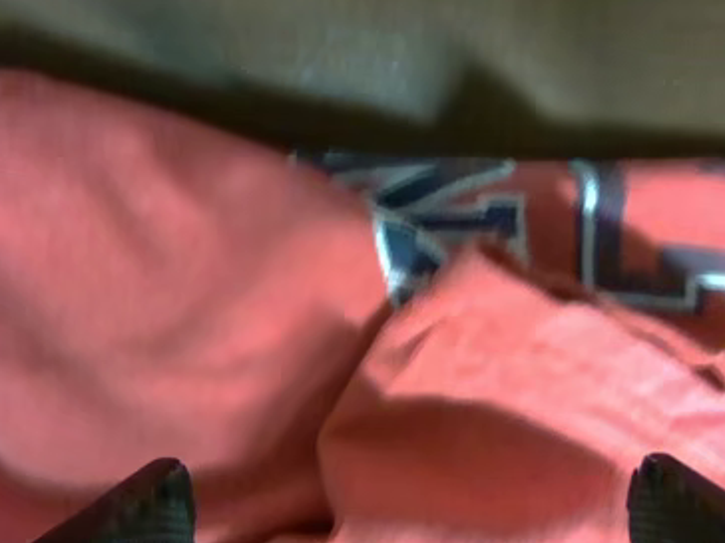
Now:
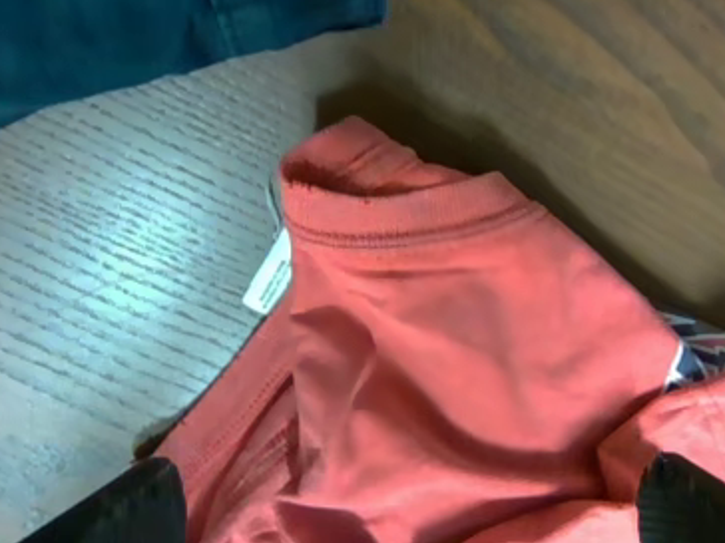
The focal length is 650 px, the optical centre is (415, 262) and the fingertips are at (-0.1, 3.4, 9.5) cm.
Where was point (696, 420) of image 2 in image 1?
[464, 344]
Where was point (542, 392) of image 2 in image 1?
[155, 384]
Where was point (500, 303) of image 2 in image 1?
out of view
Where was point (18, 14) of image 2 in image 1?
out of view
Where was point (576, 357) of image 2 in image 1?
[198, 305]
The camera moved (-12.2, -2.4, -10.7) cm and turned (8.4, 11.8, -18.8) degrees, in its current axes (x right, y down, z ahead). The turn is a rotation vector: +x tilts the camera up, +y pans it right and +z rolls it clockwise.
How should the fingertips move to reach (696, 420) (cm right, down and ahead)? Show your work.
In image 1: (464, 344)
Lens distortion: small
Corrected for the turn = (464, 344) rotated by (-8.4, -11.8, 18.8) degrees = (285, 433)
Disparity in x = 285 - 696 = -411 px
Pixels from centre = 285 - 415 = -130 px
Depth = (focal length · move right - pixels from centre · move ahead) / disparity = (650 · (-12.2) - (-130) · (-10.7)) / (-411) = (-7930 - 1391) / (-411) = -9321 / (-411) = 22.7 cm
Right of the camera = (x - centre x) · depth / focal length = (696 - 415) · 22.7 / 650 = 9.8 cm
Down from the camera = (y - centre y) · depth / focal length = (420 - 262) · 22.7 / 650 = 5.5 cm
From the fingertips = (right, down, depth) - fingertips = (9.8, 5.5, 22.7) - (-0.1, 3.4, 9.5) = (9.9, 2.1, 13.2) cm
If I closed now, would that point be between the fingertips? no
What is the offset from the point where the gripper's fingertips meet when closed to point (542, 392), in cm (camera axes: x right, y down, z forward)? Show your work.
In image 1: (155, 384)
Lens distortion: small
Corrected for the turn = (155, 384) rotated by (-8.4, -11.8, 18.8) degrees = (-74, 376)
Disparity in x = -74 - 542 = -616 px
Pixels from centre = -74 - 415 = -489 px
Depth = (focal length · move right - pixels from centre · move ahead) / disparity = (650 · (-12.2) - (-489) · (-10.7)) / (-616) = (-7930 - 5232.3) / (-616) = -13162.3 / (-616) = 21.4 cm
Right of the camera = (x - centre x) · depth / focal length = (542 - 415) · 21.4 / 650 = 4.2 cm
Down from the camera = (y - centre y) · depth / focal length = (392 - 262) · 21.4 / 650 = 4.3 cm
From the fingertips = (right, down, depth) - fingertips = (4.2, 4.3, 21.4) - (-0.1, 3.4, 9.5) = (4.3, 0.9, 11.9) cm
If I closed now, would that point be between the fingertips? no
